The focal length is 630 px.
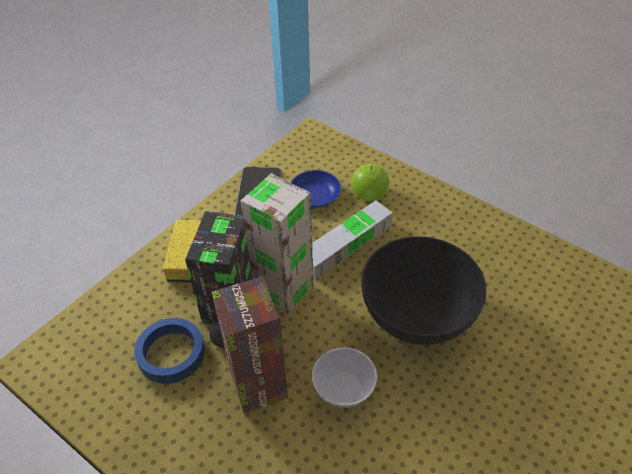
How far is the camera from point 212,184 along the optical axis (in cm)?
257.2

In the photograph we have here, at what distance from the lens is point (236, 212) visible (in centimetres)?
115.6

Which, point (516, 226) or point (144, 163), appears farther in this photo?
point (144, 163)

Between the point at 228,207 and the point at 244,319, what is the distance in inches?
17.52

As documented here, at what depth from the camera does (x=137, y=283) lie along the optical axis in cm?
106.1

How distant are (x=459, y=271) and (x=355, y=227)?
195mm

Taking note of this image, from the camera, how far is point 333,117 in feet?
9.365

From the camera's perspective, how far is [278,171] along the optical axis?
1229mm

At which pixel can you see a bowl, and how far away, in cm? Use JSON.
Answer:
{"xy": [344, 377], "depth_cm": 93.2}

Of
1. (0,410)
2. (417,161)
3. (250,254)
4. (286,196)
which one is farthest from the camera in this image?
(417,161)

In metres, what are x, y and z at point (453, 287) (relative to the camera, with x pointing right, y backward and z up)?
(0.224, -1.015, -0.083)

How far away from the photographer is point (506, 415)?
35.08 inches

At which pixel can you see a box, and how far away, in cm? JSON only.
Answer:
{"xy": [217, 259], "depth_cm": 88.7}

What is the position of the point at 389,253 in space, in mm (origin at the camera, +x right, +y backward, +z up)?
(119, -1017, -26)

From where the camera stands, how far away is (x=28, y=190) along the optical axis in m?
2.564

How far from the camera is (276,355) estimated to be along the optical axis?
2.697 feet

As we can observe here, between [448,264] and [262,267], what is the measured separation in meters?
0.303

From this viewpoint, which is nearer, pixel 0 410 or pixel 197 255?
pixel 197 255

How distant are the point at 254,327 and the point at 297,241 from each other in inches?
7.81
